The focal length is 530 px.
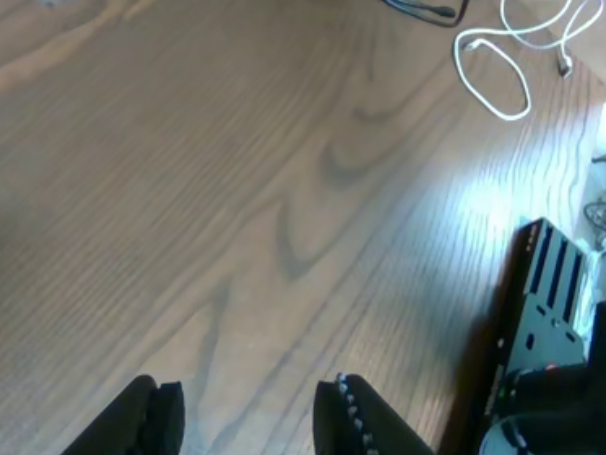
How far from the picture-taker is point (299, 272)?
1.245 ft

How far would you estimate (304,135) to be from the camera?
43.3cm

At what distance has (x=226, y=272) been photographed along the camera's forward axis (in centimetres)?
34.9

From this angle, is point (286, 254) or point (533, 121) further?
point (533, 121)

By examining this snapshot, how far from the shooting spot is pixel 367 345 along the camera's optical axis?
0.387 metres

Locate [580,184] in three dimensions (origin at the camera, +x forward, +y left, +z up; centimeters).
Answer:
(62.9, -31.3, 4.9)

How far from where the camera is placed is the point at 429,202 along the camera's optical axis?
481 millimetres

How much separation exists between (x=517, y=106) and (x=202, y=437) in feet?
1.679

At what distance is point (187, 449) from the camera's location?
0.294 metres

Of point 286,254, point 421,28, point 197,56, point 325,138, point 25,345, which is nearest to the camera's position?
point 25,345

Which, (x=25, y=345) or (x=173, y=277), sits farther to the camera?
(x=173, y=277)

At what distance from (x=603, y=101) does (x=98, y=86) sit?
2.210ft

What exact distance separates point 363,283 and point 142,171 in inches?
7.19

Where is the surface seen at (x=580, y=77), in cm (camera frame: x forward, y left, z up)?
(73.9, -36.9, 20.2)

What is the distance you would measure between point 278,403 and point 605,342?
20.0 centimetres

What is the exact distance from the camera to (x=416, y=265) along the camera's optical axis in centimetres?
44.3

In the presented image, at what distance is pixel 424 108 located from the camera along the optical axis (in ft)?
1.746

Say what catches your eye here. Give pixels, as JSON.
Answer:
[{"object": "looped black cord", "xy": [397, 5]}, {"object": "white cord", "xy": [515, 31]}]
